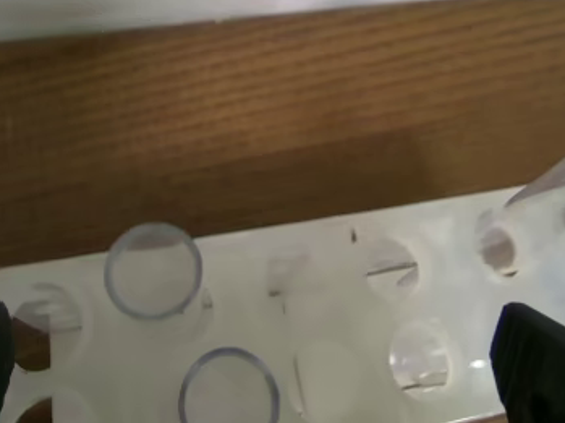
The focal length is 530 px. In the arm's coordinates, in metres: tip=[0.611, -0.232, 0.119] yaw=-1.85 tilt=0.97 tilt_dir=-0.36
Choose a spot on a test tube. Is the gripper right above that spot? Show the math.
Test tube: pixel (143, 286)
Spot straight below the gripper: (236, 355)
Offset right in the picture ≈ -0.024 m
Offset up in the picture ≈ 0.013 m
Picture right, in the arm's axes = (cos(yaw), sin(yaw)) = (cos(-1.85), sin(-1.85)) = (-0.276, -0.961)
Picture up, in the arm's axes = (-sin(yaw), cos(yaw)) = (0.961, -0.276)
Move = offset right × picture right + offset up × picture up = -0.024 × (-0.276, -0.961) + 0.013 × (0.961, -0.276) = (0.019, 0.019) m
Target = tip + move = (0.611, -0.232) + (0.019, 0.019) = (0.630, -0.213) m
Length of the move = √(0.019² + 0.019²) = 0.027 m
Lined up (within 0.02 m)? 0.027 ≥ 0.02, so no
